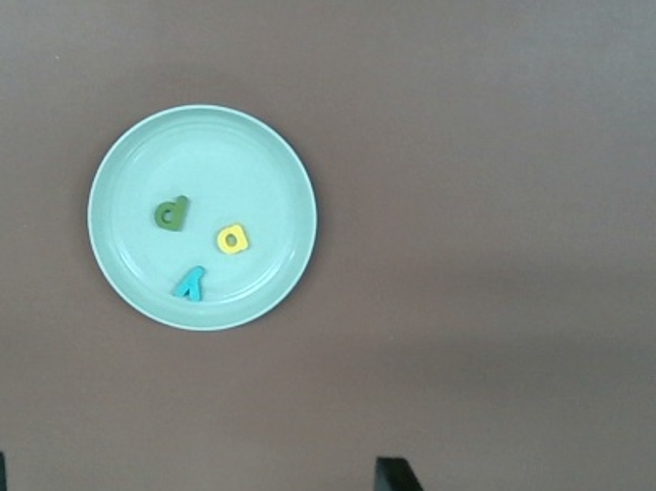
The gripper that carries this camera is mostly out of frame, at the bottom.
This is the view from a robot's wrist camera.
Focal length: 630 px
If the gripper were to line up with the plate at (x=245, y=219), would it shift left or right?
Right

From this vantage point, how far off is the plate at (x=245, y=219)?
~56.2 centimetres

